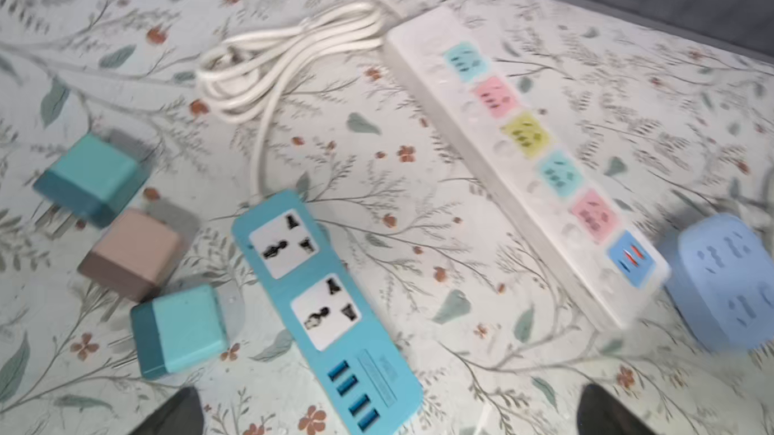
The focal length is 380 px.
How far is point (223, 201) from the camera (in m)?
0.280
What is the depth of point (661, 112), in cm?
42.5
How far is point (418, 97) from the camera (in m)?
0.346
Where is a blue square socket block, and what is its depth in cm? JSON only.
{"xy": [94, 179], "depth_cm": 24.0}
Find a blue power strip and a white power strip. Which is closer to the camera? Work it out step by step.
Blue power strip: at (367, 379), depth ≈ 23.1 cm
White power strip: at (565, 216), depth ≈ 30.8 cm
Comparison: 23.1 < 30.8
Closer to the camera: blue power strip
